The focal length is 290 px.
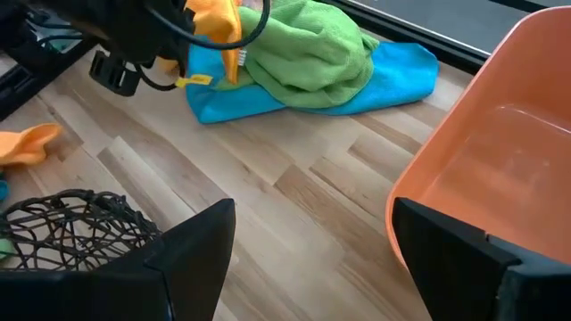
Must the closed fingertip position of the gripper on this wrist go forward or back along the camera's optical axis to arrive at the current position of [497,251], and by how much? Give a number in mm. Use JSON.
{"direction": "back", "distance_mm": 44}

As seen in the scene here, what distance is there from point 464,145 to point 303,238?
0.21 metres

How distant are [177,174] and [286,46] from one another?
220 millimetres

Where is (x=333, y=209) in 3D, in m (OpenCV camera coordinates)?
(0.048, 0.056, 0.336)

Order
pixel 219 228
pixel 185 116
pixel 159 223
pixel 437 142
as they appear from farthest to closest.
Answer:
pixel 185 116 > pixel 159 223 > pixel 437 142 > pixel 219 228

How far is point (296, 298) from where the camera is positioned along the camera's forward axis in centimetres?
30.3

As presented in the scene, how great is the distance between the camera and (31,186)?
43.2 cm

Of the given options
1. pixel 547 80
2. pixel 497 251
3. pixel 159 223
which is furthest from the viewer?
pixel 159 223

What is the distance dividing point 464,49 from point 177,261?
437mm

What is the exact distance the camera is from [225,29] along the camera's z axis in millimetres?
371

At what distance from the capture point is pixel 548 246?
27.7 centimetres

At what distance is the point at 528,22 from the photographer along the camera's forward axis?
0.836ft

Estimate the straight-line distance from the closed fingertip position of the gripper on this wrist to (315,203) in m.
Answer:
0.24

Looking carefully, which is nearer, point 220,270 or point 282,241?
point 220,270

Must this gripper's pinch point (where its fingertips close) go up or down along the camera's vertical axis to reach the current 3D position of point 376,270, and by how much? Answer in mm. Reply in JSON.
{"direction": "down", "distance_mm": 95}

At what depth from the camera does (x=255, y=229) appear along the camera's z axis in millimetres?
343

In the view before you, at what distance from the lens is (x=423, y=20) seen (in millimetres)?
1585

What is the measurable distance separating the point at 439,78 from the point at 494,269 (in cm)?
38.3

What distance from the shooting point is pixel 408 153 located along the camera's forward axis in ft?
1.14

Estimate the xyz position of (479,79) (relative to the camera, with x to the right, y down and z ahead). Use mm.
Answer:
(162, -70, 248)

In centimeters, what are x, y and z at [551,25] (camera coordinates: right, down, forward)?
(23.3, -12.2, 25.9)

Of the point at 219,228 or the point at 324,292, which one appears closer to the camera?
the point at 219,228

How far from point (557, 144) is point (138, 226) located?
0.45 metres

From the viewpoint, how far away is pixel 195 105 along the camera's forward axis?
0.43m

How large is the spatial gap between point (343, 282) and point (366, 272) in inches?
1.00

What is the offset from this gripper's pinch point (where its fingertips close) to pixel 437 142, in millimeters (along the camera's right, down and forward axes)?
(114, -35, 138)

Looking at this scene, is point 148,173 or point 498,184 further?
point 148,173
